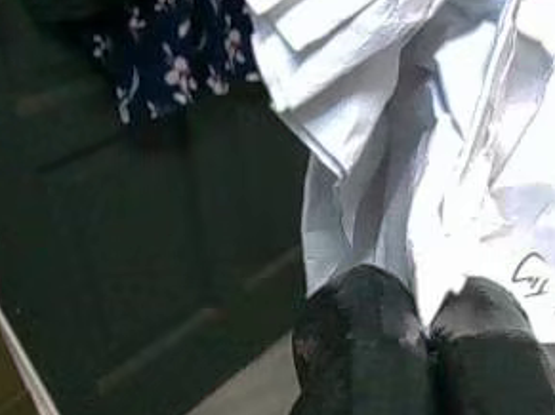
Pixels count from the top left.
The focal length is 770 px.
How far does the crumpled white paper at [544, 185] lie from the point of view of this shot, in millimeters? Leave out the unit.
124
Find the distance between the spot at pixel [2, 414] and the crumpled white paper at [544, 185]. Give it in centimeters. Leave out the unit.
38.0
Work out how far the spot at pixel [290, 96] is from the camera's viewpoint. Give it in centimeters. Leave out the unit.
11.6
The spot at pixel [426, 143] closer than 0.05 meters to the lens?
No.
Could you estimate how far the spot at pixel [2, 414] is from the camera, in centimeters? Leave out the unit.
43.0
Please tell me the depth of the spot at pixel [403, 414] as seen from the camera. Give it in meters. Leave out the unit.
0.064
